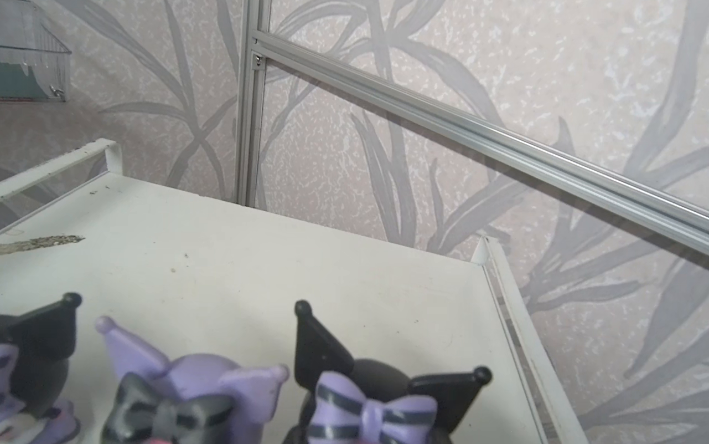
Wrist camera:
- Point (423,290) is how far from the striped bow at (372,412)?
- about 164 mm
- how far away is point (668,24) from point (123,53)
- about 653 mm
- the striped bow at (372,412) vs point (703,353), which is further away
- point (703,353)
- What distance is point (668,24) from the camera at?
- about 337 mm
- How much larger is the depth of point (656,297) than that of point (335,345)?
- about 289 mm
